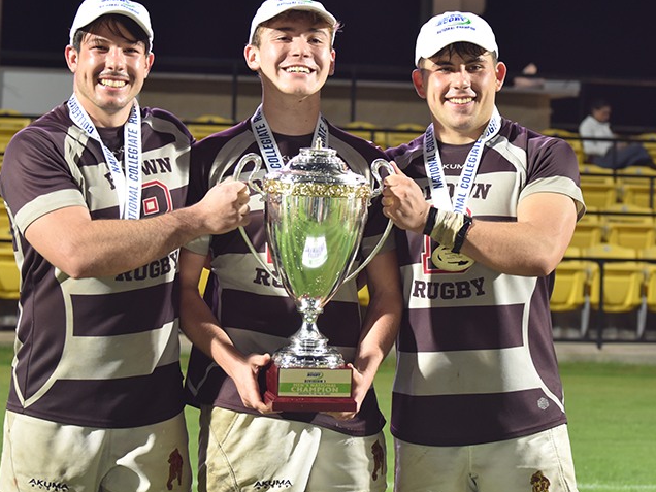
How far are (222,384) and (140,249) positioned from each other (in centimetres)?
45

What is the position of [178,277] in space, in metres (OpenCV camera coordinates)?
(-0.39, 0.08, 3.21)

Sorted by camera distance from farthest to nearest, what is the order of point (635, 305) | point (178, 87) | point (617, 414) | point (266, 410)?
1. point (178, 87)
2. point (635, 305)
3. point (617, 414)
4. point (266, 410)

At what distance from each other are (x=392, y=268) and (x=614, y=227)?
897 cm

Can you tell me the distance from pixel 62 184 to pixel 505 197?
3.77ft

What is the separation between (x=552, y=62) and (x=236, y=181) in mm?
17444

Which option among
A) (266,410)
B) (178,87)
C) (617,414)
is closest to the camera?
(266,410)

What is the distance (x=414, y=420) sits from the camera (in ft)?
10.5

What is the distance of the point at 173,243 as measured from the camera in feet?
9.68

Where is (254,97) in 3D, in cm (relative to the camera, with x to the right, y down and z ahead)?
(-91, -184, 1508)

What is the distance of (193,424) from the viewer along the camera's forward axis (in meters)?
7.23

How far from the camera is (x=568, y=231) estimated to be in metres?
3.15

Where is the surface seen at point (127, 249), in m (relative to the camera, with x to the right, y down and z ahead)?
(-0.48, 0.01, 2.93)

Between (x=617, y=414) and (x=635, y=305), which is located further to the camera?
(x=635, y=305)

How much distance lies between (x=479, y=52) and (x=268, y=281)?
0.82 m

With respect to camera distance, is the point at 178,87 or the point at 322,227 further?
the point at 178,87

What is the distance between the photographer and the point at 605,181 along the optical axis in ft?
43.1

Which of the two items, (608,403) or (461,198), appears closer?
(461,198)

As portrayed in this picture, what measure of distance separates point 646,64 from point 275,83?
1730 centimetres

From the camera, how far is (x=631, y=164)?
47.0 ft

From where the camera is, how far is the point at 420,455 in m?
3.19

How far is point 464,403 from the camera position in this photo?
10.4 ft

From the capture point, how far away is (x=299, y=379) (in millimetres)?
2878
